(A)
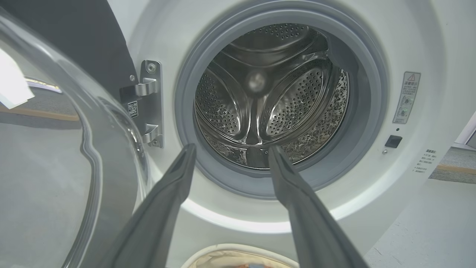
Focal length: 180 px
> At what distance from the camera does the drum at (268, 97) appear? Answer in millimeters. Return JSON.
{"value_mm": 653}
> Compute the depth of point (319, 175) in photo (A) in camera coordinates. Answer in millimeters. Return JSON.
{"value_mm": 360}
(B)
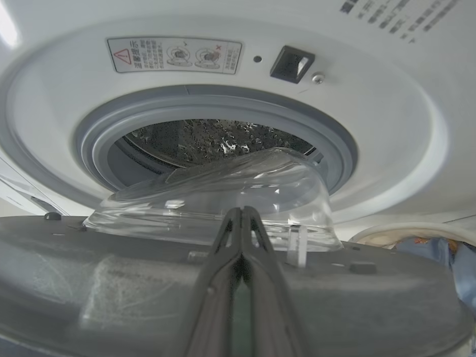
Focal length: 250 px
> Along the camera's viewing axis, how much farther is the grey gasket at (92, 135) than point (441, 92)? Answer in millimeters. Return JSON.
{"value_mm": 95}
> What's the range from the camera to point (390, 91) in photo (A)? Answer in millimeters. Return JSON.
{"value_mm": 274}
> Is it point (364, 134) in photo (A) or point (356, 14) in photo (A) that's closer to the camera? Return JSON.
{"value": "point (356, 14) in photo (A)"}
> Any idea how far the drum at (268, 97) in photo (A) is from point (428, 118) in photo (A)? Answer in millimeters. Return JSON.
{"value_mm": 433}
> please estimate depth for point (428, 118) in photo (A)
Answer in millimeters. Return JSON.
{"value_mm": 279}
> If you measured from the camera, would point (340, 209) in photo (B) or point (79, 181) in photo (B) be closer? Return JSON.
{"value": "point (79, 181) in photo (B)"}
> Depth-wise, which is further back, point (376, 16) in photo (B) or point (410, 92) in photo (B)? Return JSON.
{"value": "point (410, 92) in photo (B)"}
